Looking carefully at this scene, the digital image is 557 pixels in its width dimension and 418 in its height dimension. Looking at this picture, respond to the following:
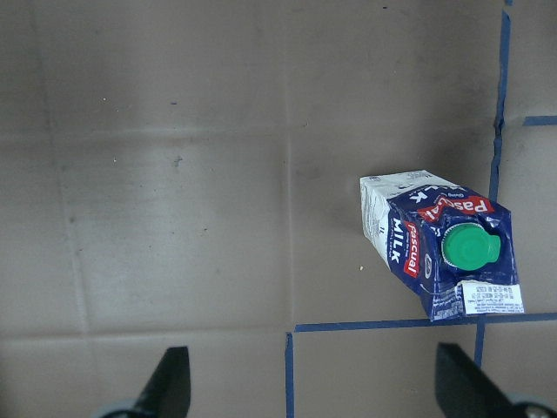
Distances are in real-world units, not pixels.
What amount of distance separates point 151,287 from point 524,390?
491mm

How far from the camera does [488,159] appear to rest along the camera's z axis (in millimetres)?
449

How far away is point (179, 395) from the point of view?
133 mm

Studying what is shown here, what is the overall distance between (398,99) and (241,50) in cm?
17.3

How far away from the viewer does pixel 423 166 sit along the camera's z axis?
449 millimetres

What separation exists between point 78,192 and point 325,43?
1.021 ft

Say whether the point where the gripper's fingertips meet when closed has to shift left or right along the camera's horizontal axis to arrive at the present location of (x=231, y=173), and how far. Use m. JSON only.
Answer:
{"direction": "left", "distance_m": 0.065}

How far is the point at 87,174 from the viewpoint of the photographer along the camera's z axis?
1.455 feet

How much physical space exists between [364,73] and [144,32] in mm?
230

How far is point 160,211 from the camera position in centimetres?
45.5

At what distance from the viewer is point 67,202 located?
0.450 metres

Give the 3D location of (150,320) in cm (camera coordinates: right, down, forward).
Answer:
(-15.5, 13.2, 48.5)

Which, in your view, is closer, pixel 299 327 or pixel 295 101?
pixel 295 101

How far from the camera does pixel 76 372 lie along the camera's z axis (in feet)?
1.639

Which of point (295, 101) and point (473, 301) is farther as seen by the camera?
point (295, 101)

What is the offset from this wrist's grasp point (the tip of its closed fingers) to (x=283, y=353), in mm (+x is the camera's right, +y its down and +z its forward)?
(-8, 119, 339)

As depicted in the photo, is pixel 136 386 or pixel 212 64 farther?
pixel 136 386

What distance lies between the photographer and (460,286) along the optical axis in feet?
0.935

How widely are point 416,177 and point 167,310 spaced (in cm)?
32.3

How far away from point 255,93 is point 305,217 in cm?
14.6

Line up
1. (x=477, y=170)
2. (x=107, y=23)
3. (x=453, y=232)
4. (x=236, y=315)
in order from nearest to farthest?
(x=453, y=232) → (x=107, y=23) → (x=477, y=170) → (x=236, y=315)

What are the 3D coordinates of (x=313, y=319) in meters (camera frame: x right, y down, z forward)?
(0.041, 0.132, 0.489)

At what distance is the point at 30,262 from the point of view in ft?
1.527

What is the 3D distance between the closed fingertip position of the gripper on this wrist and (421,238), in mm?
164

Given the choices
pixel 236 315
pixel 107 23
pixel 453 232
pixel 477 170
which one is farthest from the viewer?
pixel 236 315

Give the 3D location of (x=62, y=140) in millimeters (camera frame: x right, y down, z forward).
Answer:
(-234, -75, 434)

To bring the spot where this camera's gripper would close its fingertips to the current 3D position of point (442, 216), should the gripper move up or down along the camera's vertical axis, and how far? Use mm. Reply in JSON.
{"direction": "up", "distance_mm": 54}
